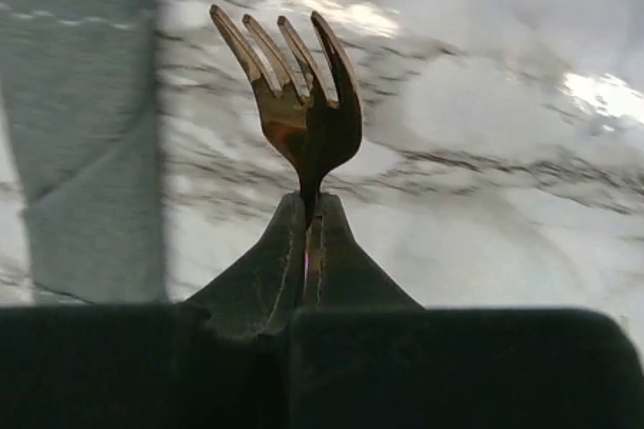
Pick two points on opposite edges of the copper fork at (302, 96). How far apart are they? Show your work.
Real size ≈ 2.4 cm
Edge pixels: (259, 116), (354, 73)
Apparent size = sqrt((354 - 259)^2 + (116 - 73)^2) = 104 px
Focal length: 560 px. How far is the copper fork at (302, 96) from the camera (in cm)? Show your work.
Depth = focal length * real size / apparent size = 560 * 2.4 / 104 = 12.9 cm
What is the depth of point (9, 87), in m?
0.280
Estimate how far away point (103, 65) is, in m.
0.253
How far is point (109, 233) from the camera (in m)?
0.307
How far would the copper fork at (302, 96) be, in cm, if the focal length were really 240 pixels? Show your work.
Depth = focal length * real size / apparent size = 240 * 2.4 / 104 = 5.5 cm
